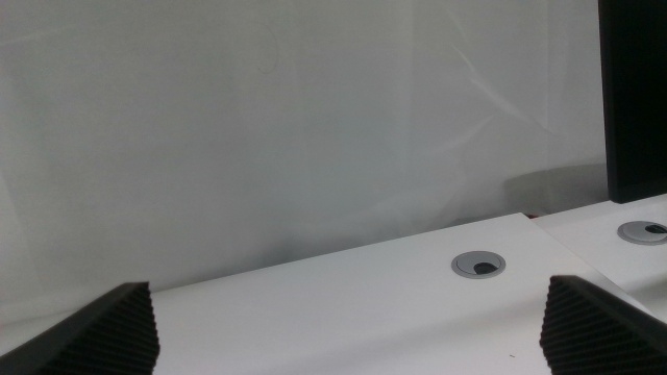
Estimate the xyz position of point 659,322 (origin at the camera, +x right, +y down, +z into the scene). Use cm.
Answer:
(6.4, 2.5, 9.0)

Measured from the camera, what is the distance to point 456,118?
624 mm

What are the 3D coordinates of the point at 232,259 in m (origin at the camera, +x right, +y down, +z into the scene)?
(-0.122, 0.091, 0.615)

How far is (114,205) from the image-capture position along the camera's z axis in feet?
1.84

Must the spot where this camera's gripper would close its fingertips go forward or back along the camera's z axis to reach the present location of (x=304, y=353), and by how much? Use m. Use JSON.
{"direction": "forward", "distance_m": 0.313}

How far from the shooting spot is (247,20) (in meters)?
0.53

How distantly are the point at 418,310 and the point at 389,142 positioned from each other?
0.23 m

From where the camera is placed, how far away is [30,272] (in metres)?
0.56

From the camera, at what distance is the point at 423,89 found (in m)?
0.60

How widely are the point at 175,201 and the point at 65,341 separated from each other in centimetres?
50.5

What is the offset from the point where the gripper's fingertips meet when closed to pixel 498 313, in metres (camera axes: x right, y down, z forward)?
(0.152, 0.082, 0.320)

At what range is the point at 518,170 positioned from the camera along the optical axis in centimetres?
67.0

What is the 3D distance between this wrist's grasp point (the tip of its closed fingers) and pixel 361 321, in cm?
35.8

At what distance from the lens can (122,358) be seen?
0.341ft

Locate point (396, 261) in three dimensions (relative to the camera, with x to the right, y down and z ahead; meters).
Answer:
(0.083, 0.086, 0.561)

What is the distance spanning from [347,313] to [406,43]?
0.33m

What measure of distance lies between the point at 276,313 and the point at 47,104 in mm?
335

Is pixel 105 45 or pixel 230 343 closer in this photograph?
pixel 230 343

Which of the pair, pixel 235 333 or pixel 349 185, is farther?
pixel 349 185

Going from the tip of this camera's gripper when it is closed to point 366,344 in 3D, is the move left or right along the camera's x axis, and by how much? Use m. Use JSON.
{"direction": "right", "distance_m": 0.029}

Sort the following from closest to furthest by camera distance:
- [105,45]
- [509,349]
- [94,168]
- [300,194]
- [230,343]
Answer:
[509,349], [230,343], [105,45], [94,168], [300,194]

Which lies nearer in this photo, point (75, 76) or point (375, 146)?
point (75, 76)

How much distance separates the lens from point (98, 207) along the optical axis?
0.56 m

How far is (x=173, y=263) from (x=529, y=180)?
19.86 inches

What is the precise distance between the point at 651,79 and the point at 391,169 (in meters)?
0.30

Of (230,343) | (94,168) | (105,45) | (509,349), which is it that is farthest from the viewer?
(94,168)

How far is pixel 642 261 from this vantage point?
51.1 centimetres
